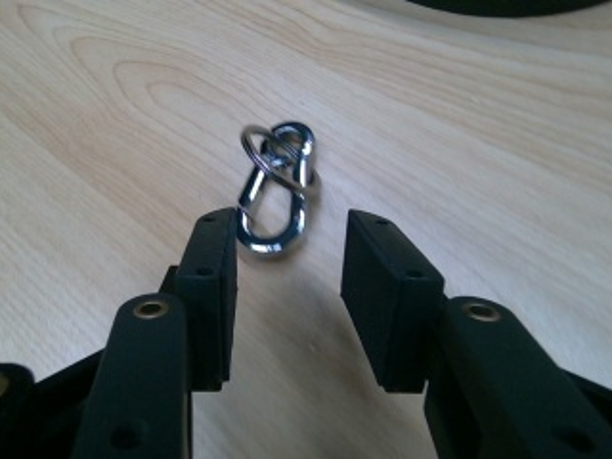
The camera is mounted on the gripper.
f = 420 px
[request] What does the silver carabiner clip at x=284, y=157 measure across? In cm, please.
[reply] 2.4 cm
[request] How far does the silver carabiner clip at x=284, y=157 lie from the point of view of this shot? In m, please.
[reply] 0.139 m
